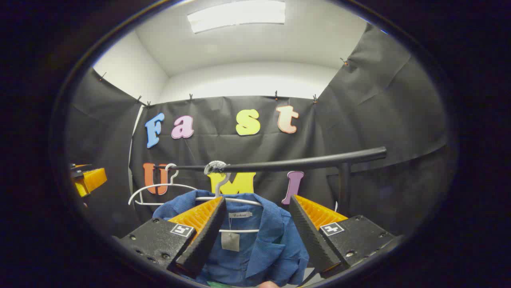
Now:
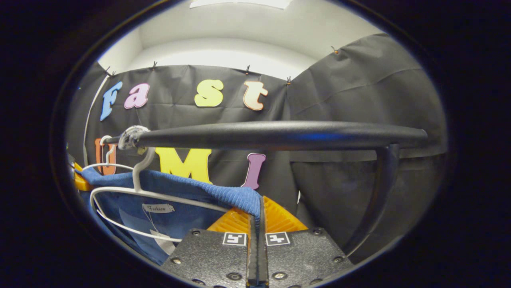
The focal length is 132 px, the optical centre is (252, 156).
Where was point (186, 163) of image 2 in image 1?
[234, 184]
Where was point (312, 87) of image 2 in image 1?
[335, 104]
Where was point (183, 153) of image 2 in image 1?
[231, 176]
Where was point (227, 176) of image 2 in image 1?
[271, 192]
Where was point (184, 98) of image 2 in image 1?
[226, 128]
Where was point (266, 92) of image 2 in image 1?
[296, 114]
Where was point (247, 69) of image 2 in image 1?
[275, 94]
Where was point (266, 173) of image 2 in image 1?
[305, 187]
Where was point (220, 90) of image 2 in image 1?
[257, 119]
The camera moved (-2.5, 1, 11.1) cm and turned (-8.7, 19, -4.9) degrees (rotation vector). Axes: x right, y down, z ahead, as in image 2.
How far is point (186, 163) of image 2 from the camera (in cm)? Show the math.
Match in image 1: (234, 184)
Lens distortion: too large to triangulate
Estimated depth: about 66.9 cm
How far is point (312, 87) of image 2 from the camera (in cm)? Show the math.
Match in image 1: (335, 104)
Lens distortion: too large to triangulate
Estimated depth: about 55.6 cm
